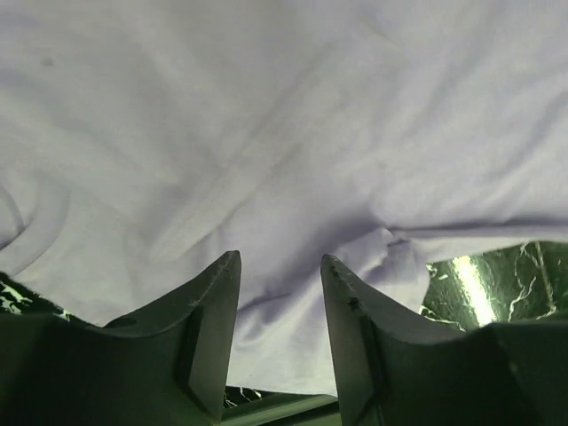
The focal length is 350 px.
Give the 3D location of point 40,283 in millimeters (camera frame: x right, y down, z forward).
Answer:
(-180, 50, 252)

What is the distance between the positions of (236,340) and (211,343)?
0.578 feet

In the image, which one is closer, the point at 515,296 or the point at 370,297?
the point at 370,297

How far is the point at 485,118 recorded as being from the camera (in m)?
0.178

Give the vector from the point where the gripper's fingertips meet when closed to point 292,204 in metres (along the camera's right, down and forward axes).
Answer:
(0.006, -0.026, 0.062)

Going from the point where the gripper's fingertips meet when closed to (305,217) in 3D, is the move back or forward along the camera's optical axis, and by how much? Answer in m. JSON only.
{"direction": "forward", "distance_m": 0.066}

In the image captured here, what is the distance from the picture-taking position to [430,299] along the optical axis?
0.240 metres

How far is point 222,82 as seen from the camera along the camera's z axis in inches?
7.05

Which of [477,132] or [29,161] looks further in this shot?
[29,161]

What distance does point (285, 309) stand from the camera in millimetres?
253

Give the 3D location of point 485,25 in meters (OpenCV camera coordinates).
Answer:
(0.093, -0.089, 0.159)

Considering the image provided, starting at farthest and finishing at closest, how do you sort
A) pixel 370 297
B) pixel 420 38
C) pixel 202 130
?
pixel 202 130, pixel 420 38, pixel 370 297

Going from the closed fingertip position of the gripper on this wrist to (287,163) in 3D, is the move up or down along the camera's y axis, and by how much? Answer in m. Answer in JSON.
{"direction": "up", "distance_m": 0.049}

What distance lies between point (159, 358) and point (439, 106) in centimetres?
17.6

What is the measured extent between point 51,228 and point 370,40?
8.97 inches

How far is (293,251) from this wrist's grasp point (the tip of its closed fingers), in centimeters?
8.0

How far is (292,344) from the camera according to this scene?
27.2 cm

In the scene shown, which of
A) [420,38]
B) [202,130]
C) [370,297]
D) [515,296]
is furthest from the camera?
[515,296]

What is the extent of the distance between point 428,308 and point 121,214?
219 mm

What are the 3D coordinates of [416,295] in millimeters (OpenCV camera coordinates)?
(85, 52, 223)

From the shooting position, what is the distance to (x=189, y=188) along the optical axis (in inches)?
8.31

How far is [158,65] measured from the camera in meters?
0.178

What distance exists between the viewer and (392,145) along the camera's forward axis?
18.8 centimetres

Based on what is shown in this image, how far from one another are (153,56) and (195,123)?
39 mm

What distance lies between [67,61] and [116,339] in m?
0.191

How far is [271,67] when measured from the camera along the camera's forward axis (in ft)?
0.570

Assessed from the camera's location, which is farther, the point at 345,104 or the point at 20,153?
the point at 20,153
